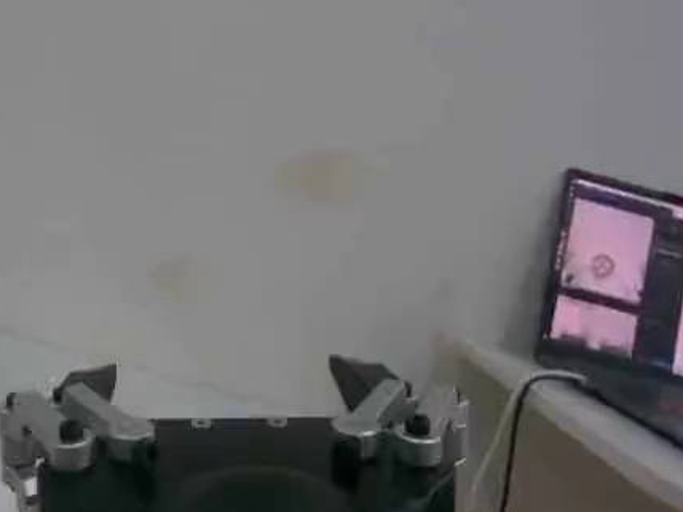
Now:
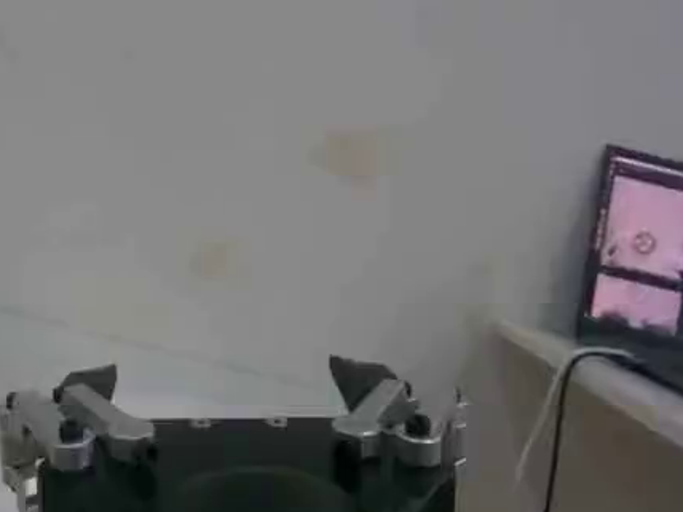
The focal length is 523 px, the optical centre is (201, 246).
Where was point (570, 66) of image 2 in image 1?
[533, 90]
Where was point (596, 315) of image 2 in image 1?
[554, 336]
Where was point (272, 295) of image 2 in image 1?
[237, 311]
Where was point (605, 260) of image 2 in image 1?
[565, 282]
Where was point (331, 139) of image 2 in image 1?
[297, 156]
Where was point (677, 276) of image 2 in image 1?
[634, 299]
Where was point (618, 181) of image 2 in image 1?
[578, 203]
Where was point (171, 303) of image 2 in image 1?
[136, 317]
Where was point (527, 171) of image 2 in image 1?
[490, 192]
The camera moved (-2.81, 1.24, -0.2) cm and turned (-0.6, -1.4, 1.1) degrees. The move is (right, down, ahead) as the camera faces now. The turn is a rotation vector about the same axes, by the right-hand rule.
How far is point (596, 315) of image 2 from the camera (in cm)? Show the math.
Same point in image 1: (554, 336)
Lens distortion: small
With the camera's turn undone = (554, 336) rotated by (0.6, 1.4, -1.1) degrees = (574, 325)
Parallax in x = 574 - 596 = -22 px
Pixels from centre = 574 - 201 = 373 px
Depth = (focal length · move right - pixels from centre · move ahead) / parallax = (523 · (-2.81) - 373 · (-0.2)) / (-22) = (-1469.63 - (-74.6)) / (-22) = -1395.03 / (-22) = 63.4 cm
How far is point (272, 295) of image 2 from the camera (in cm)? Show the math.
Same point in image 1: (237, 311)
Lens distortion: small
With the camera's turn undone = (237, 311) rotated by (0.6, 1.4, -1.1) degrees = (251, 305)
Parallax in x = 251 - 272 = -21 px
Pixels from centre = 251 - 201 = 50 px
Depth = (focal length · move right - pixels from centre · move ahead) / parallax = (523 · (-2.81) - 50 · (-0.2)) / (-21) = (-1469.63 - (-10)) / (-21) = -1459.63 / (-21) = 69.5 cm
